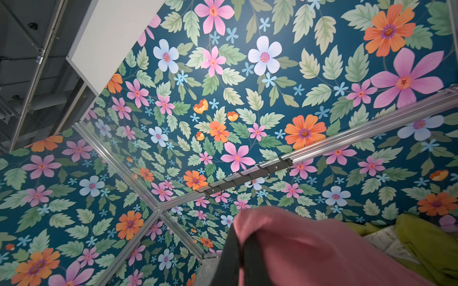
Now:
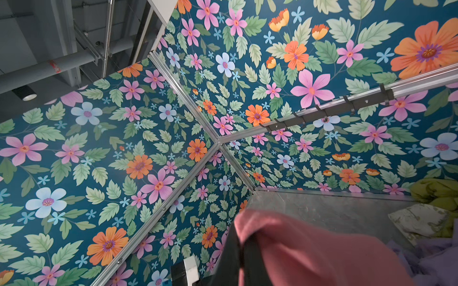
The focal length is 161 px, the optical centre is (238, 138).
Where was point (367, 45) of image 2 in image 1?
[267, 126]
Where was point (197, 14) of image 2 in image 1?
[127, 95]
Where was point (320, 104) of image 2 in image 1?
[245, 169]
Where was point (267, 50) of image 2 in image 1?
[195, 126]
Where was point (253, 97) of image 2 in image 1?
[189, 164]
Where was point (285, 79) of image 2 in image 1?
[214, 149]
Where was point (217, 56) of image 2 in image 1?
[150, 129]
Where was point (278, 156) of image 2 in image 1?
[222, 217]
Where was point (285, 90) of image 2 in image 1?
[216, 158]
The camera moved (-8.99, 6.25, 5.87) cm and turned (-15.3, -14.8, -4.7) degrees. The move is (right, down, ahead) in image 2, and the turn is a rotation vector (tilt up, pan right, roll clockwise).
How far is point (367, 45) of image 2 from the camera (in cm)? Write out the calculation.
Match in image 1: (267, 126)
Lens distortion: small, but non-square pixels can throw off triangulation
Depth ≈ 39.1 cm
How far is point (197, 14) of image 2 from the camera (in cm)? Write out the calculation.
Match in image 1: (127, 95)
Lens distortion: small, but non-square pixels can throw off triangulation
Depth ≈ 55.3 cm
